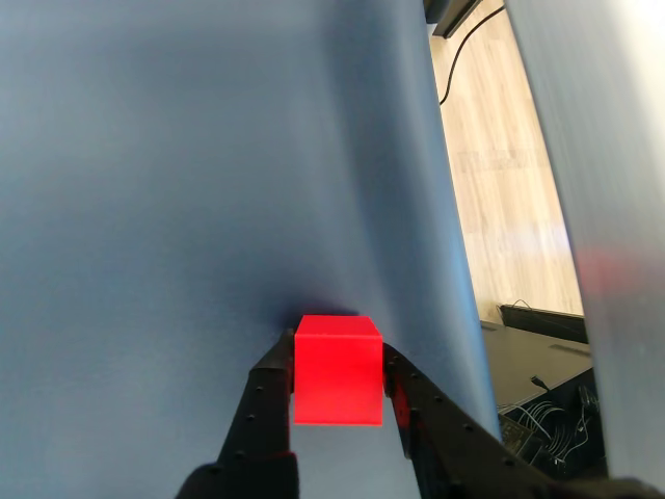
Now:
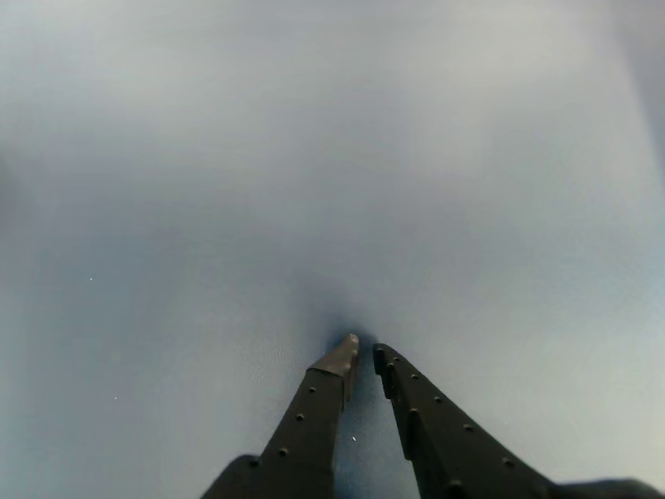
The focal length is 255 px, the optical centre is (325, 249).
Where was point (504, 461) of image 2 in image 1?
on the gripper
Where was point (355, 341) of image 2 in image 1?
moved
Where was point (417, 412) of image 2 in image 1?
on the gripper
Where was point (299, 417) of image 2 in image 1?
on the gripper
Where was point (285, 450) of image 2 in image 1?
on the gripper
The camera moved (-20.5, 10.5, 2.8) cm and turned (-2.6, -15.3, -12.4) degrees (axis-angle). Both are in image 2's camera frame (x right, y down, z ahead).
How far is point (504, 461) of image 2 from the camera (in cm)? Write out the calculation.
In image 1: it moves with the camera, so can't triangulate
Estimated depth: about 6.2 cm
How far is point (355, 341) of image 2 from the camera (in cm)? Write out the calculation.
In image 1: it moved, so can't triangulate
Estimated depth: about 11.3 cm
